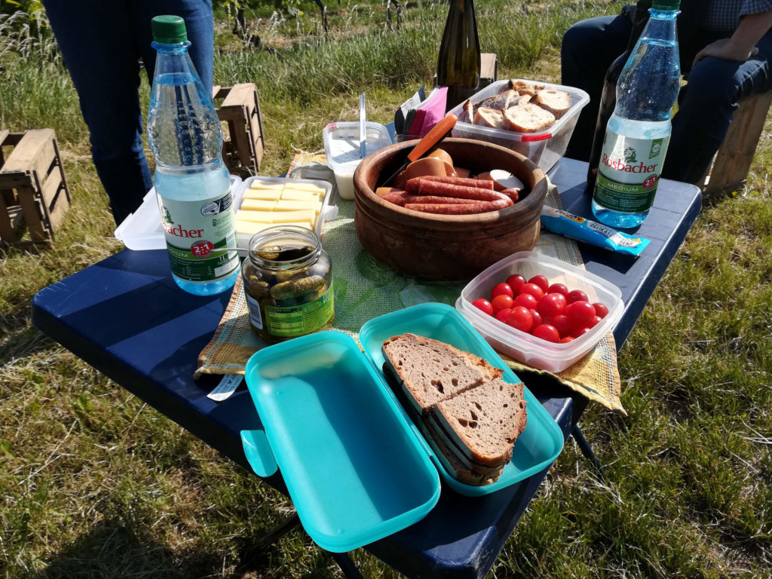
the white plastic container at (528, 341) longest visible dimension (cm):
17
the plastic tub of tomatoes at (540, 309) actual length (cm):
17
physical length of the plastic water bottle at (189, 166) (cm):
30
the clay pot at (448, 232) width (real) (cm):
21
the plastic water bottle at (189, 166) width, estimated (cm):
7
